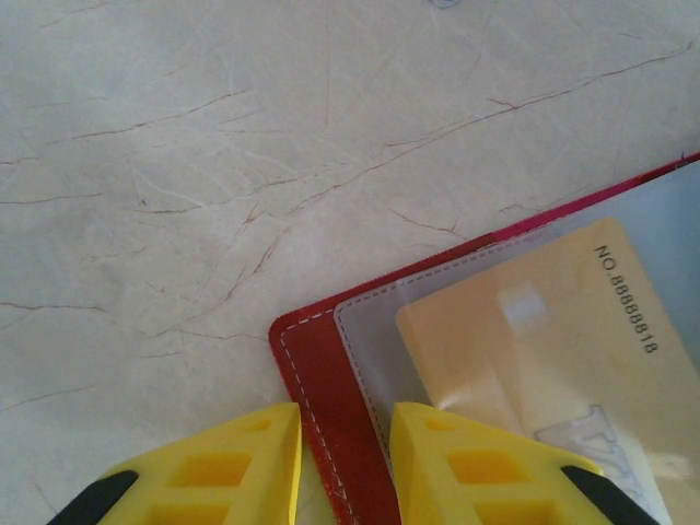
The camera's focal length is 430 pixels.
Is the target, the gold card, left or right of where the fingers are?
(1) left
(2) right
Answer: (2) right
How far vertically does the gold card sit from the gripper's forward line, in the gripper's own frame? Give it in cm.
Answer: 1.3cm up.
